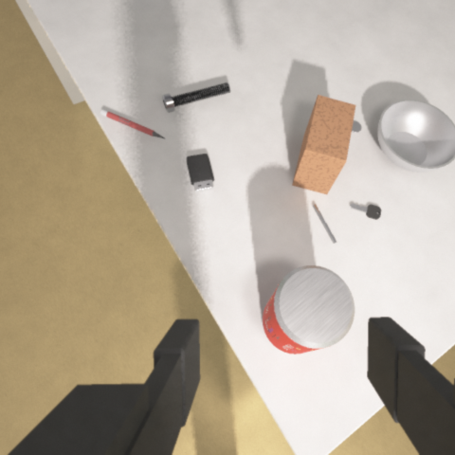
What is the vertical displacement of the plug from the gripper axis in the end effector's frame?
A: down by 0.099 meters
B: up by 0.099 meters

B

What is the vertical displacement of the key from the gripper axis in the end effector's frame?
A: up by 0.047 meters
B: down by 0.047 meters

A

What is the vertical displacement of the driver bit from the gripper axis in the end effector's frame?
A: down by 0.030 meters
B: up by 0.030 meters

B

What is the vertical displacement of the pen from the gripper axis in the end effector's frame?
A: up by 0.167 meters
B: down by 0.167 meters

A

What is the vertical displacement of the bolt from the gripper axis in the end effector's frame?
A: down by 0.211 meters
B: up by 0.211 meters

B

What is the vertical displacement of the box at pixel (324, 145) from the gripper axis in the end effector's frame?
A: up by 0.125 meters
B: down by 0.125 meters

A

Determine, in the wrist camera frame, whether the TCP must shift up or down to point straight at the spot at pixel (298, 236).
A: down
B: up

B

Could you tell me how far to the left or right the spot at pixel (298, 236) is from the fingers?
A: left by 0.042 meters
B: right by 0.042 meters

B

